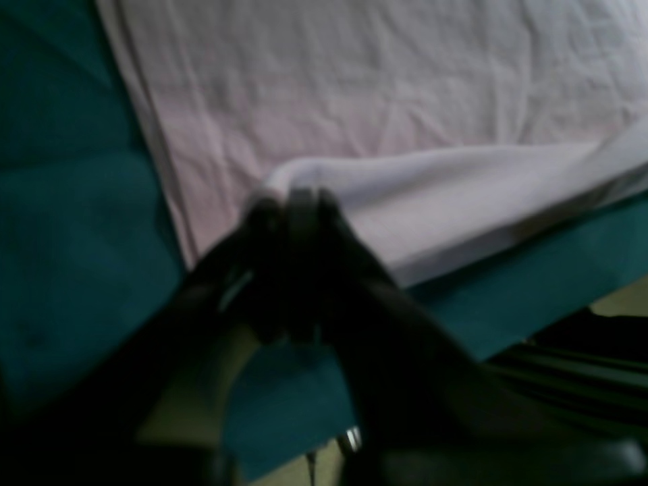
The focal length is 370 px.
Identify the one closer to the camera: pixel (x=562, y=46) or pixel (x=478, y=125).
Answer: pixel (x=478, y=125)
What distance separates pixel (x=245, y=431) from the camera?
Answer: about 18.9 cm
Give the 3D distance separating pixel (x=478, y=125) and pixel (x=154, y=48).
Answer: about 21.8 cm
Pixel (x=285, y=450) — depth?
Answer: about 19.5 cm
